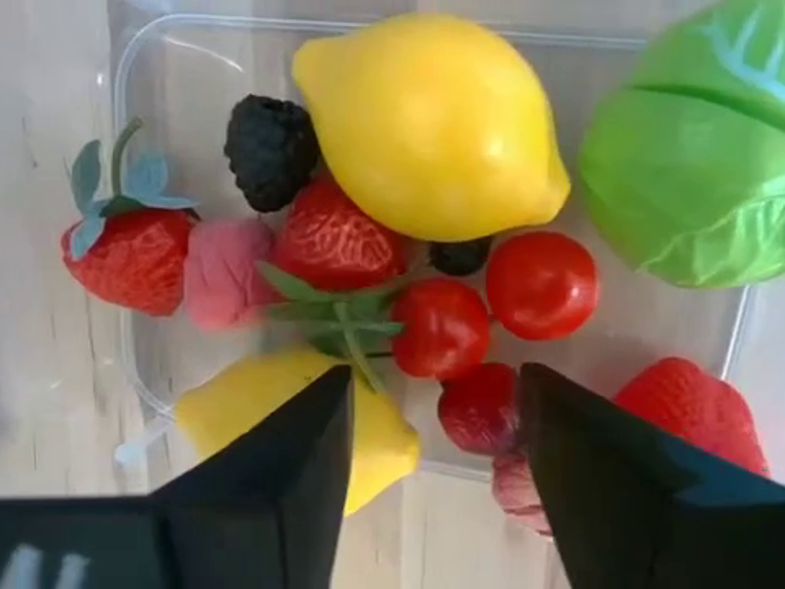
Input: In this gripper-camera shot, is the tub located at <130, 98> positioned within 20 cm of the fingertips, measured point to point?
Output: Yes.
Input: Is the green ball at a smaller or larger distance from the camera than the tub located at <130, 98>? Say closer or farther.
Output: closer
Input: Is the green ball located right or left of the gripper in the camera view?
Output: right
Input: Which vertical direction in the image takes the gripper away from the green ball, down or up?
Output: down
